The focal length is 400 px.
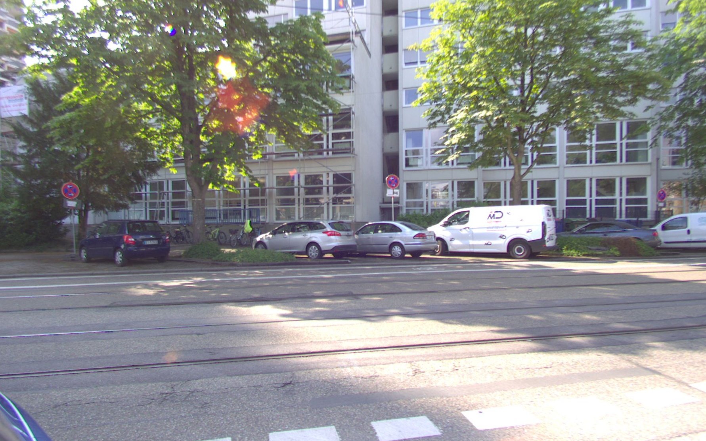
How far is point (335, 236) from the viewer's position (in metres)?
13.5

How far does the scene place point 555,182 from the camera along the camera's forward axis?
1224 inches

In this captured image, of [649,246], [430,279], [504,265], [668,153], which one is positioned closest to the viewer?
[430,279]

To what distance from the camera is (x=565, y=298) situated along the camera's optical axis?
21.8 ft

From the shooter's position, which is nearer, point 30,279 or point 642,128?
point 30,279

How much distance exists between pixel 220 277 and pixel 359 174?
13.0 metres

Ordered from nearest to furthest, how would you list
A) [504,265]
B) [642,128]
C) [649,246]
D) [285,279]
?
[285,279] < [504,265] < [649,246] < [642,128]

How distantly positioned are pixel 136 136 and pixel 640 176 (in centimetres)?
3237

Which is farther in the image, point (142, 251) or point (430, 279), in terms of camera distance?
point (142, 251)

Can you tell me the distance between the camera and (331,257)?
13579mm

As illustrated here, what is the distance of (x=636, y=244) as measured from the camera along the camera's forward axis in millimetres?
15212

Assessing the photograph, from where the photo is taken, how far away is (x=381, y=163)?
27.8m

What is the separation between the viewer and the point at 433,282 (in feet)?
28.0

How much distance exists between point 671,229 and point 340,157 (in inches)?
604

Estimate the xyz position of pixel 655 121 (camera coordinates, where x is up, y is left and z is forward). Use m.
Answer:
(6.28, -19.76, 26.82)

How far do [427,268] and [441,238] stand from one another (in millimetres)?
3460

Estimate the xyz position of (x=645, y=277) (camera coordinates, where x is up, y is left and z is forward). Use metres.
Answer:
(-1.16, -6.15, 8.59)

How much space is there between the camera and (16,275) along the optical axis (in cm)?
1260

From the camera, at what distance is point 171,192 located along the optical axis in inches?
1001

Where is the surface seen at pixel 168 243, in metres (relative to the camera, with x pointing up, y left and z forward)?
(-0.73, 5.98, 12.57)

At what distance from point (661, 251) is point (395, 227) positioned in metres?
9.60

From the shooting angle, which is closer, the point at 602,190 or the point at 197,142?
the point at 197,142

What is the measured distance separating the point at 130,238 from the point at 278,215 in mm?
11961
